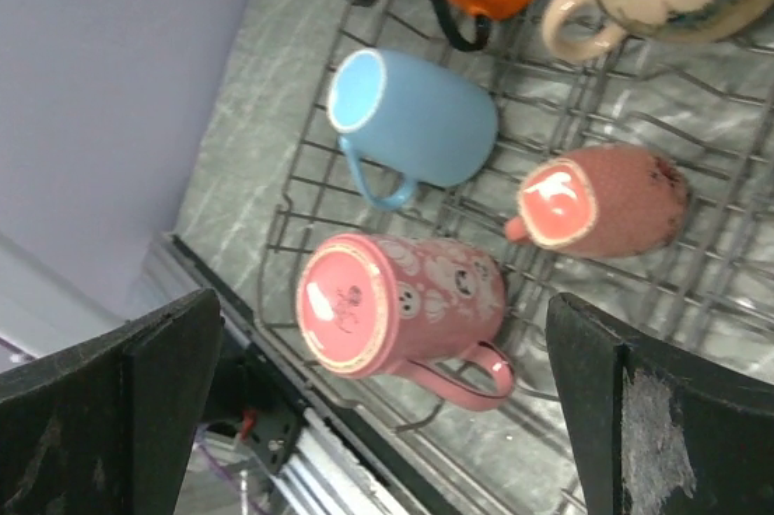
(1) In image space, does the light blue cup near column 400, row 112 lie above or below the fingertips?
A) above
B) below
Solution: A
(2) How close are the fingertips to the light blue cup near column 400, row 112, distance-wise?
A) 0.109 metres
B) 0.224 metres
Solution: B
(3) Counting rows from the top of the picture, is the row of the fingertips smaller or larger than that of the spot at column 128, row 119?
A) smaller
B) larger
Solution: B
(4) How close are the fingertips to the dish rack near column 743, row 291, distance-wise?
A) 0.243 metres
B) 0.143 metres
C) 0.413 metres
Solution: A
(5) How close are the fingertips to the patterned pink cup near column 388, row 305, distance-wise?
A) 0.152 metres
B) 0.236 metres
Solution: A
